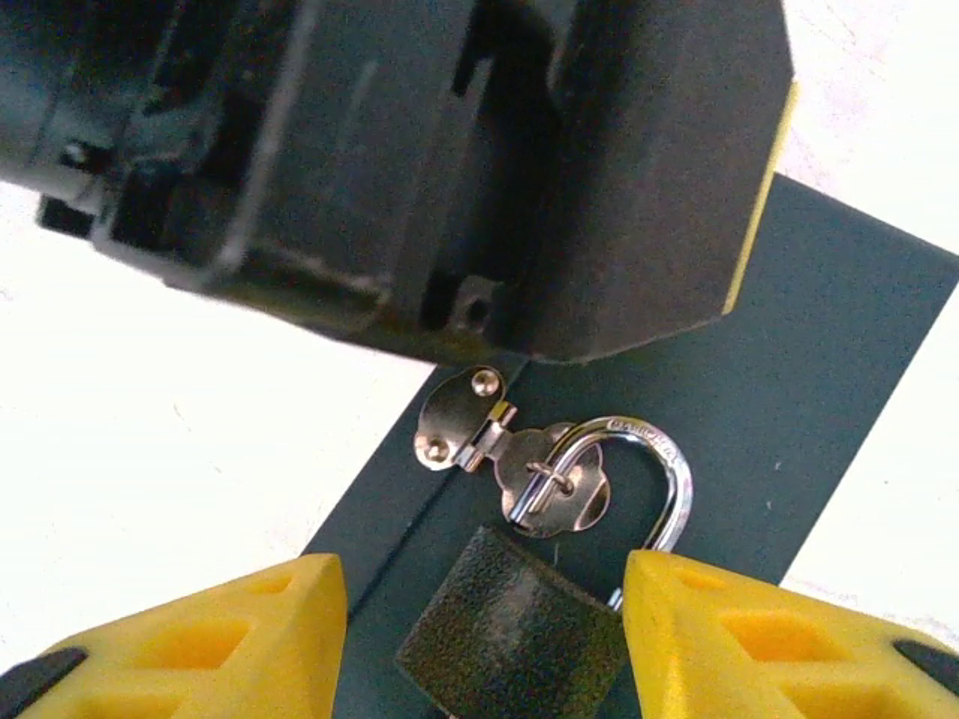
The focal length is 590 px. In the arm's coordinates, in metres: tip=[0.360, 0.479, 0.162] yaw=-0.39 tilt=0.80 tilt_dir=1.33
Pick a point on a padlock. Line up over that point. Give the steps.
Padlock: at (511, 650)
Where the gripper would land: (488, 582)
Gap right in the image ≈ 0.004 m
Gap up in the image ≈ -0.010 m
Image right, in the arm's axes = (cos(yaw), sin(yaw)) = (cos(-0.39), sin(-0.39)) = (0.925, -0.380)
Image up, in the arm's axes = (-sin(yaw), cos(yaw)) = (0.380, 0.925)
Move = gap right · image right + gap up · image up = 0.004 · (0.925, -0.380) + (-0.010) · (0.380, 0.925) = (0.000, -0.011) m
Target = tip + move = (0.360, 0.479) + (0.000, -0.011) = (0.360, 0.468) m
Length of the move = √(0.000² + (-0.011)²) = 0.011 m
Already lined up (within 0.02 m)? 0.011 < 0.02, so yes
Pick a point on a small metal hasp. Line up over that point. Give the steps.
Small metal hasp: at (487, 427)
Where the gripper would land: (488, 582)
Gap right in the image ≈ -0.001 m
Gap up in the image ≈ 0.028 m
Image right, in the arm's axes = (cos(yaw), sin(yaw)) = (cos(-0.39), sin(-0.39)) = (0.925, -0.380)
Image up, in the arm's axes = (-sin(yaw), cos(yaw)) = (0.380, 0.925)
Move = gap right · image right + gap up · image up = -0.001 · (0.925, -0.380) + 0.028 · (0.380, 0.925) = (0.010, 0.026) m
Target = tip + move = (0.360, 0.479) + (0.010, 0.026) = (0.370, 0.505) m
Length of the move = √(0.010² + 0.026²) = 0.028 m
Already lined up (within 0.02 m)? 0.028 ≥ 0.02, so no
